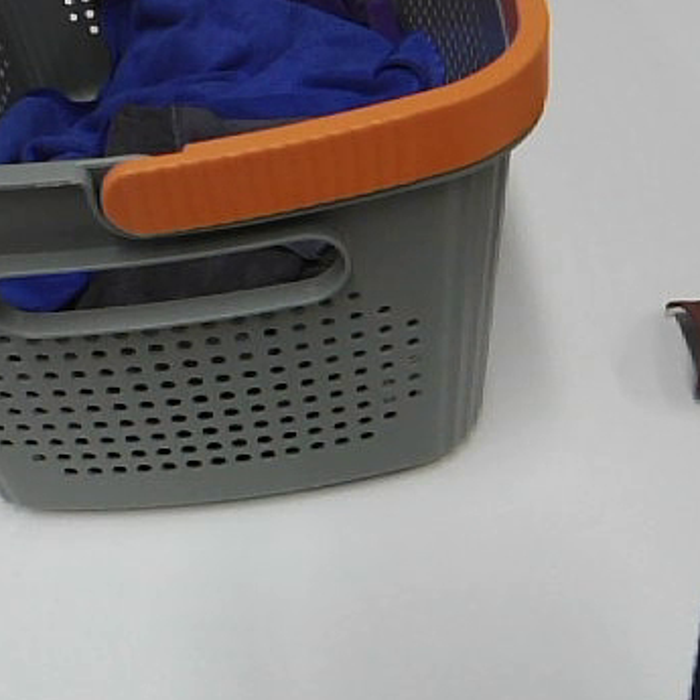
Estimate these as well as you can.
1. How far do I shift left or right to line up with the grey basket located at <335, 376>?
I'd say 18 mm right.
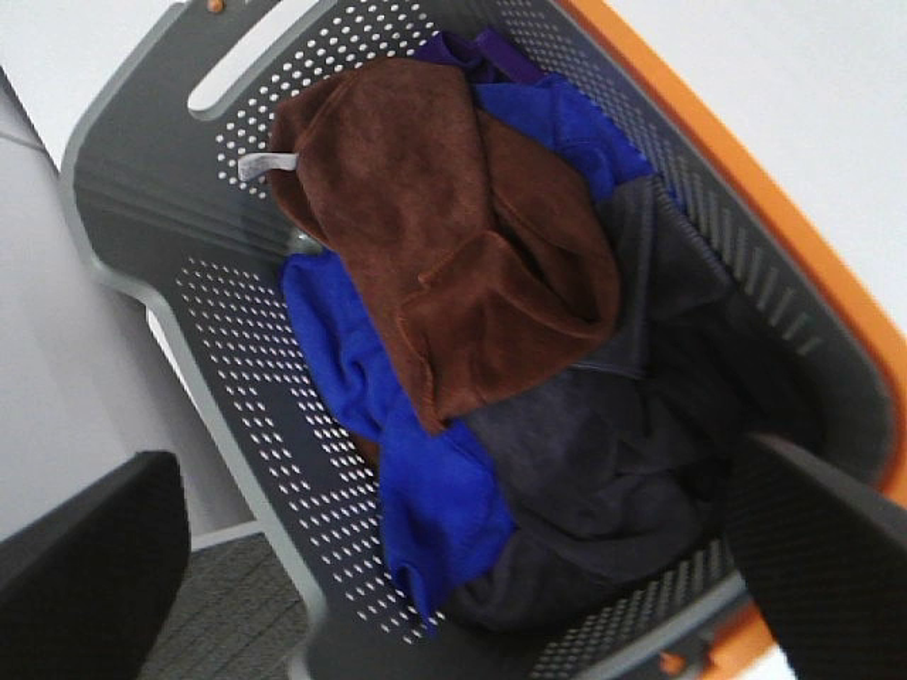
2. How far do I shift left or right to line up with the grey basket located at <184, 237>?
I'd say 163 mm left.
